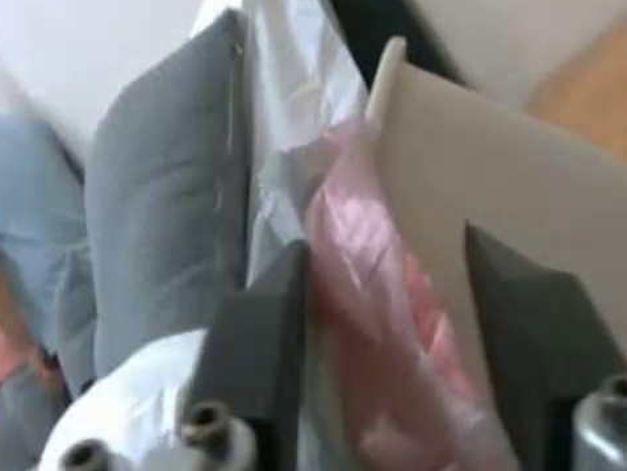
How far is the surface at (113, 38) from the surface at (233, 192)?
87.3 centimeters
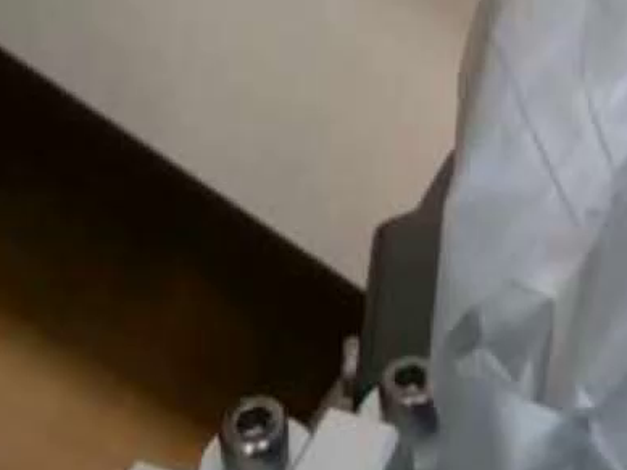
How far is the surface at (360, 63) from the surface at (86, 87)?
10.9 centimeters
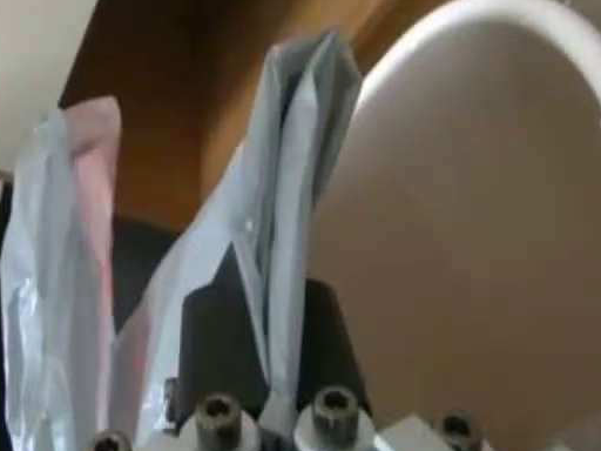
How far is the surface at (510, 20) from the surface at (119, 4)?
70.7 centimeters
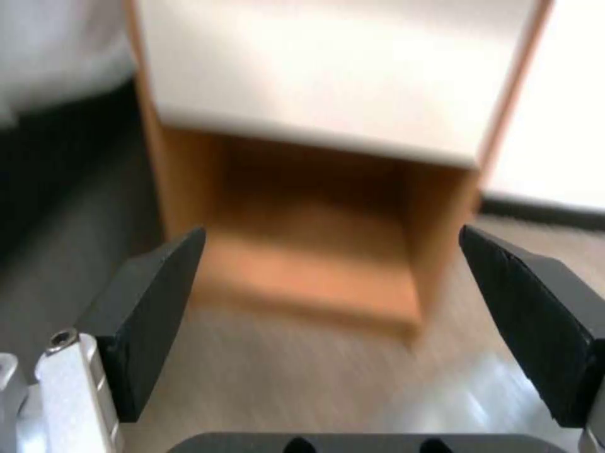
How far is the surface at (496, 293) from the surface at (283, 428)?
39.3 centimeters
